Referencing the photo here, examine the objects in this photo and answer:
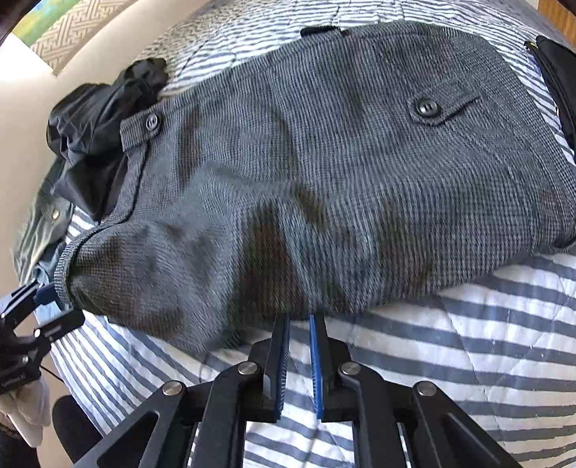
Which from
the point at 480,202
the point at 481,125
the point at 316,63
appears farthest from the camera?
the point at 316,63

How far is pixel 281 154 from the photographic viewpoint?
0.534 ft

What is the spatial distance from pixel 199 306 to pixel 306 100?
0.16 metres

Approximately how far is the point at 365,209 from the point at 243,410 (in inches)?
3.77

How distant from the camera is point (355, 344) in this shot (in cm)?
12.6

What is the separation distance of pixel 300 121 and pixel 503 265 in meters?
0.17

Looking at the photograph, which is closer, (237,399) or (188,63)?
(237,399)

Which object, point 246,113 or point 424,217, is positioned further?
point 246,113

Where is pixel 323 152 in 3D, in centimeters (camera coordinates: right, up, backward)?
(2.3, 5.4, -15.4)

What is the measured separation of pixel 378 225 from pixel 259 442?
0.15 m

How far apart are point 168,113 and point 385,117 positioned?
198mm

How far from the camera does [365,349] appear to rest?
12.3 cm

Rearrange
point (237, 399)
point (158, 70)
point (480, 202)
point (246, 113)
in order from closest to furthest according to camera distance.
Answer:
point (237, 399) → point (480, 202) → point (246, 113) → point (158, 70)

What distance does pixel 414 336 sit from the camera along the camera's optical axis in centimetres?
11.6

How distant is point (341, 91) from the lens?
0.15 meters

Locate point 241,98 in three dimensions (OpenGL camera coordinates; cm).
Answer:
(-4.0, 11.5, -18.4)

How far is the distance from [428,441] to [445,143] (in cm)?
15.6

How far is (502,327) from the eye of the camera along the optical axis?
0.10 metres

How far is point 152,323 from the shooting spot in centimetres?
14.3

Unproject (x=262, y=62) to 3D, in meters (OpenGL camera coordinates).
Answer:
(-0.023, 0.149, -0.174)

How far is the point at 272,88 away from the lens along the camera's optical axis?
173 mm

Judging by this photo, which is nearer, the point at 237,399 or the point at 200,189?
the point at 237,399

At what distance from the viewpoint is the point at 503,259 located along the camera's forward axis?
9.6cm
